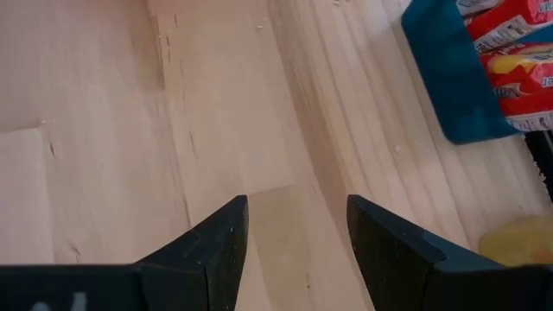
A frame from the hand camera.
Should the gripper head left in the camera's view if it wants to get sideways closer to the red Maruchan noodle packet seen at (519,16)?
No.
If the goal is to get the blue bin seen at (458,85) farther from the photo's vertical midline, should I tap its left or right side?
Left.
